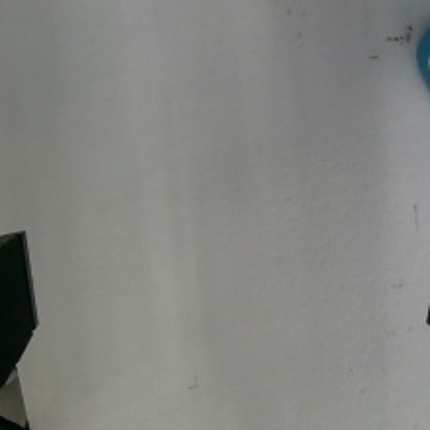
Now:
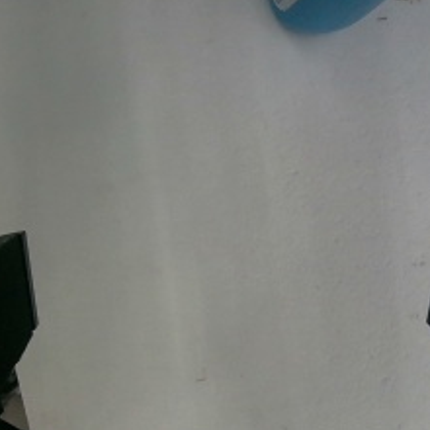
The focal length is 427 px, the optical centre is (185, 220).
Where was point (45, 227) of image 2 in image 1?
[49, 241]
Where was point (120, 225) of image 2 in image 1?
[120, 242]
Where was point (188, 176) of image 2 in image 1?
[187, 198]
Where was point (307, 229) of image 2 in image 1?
[297, 251]
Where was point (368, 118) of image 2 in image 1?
[357, 149]
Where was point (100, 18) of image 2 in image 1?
[107, 43]
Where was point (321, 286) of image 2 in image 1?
[307, 304]
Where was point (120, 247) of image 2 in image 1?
[120, 262]
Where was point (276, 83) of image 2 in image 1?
[273, 113]
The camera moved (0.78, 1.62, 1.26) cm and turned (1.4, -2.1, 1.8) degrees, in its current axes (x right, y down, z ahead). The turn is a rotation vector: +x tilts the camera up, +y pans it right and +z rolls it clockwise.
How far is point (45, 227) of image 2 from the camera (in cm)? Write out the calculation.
In image 1: (49, 241)
Lens distortion: small
Without the rotation = (49, 241) rotated by (-1.4, 2.1, -1.8) degrees = (67, 255)
Shift in y = 255 - 227 = 28 px
Pixels from centre = 255 - 220 = 35 px
Depth = (focal length * move down - pixels from centre * move ahead) / shift = (427 * 1.62 - 35 * 1.26) / 28 = (691.74 - 44.1) / 28 = 647.64 / 28 = 23.1 cm
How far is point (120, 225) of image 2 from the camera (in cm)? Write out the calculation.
In image 1: (120, 242)
Lens distortion: small
Without the rotation = (120, 242) rotated by (-1.4, 2.1, -1.8) degrees = (137, 254)
Shift in y = 254 - 225 = 29 px
Pixels from centre = 254 - 220 = 34 px
Depth = (focal length * move down - pixels from centre * move ahead) / shift = (427 * 1.62 - 34 * 1.26) / 29 = (691.74 - 42.84) / 29 = 648.9 / 29 = 22.4 cm
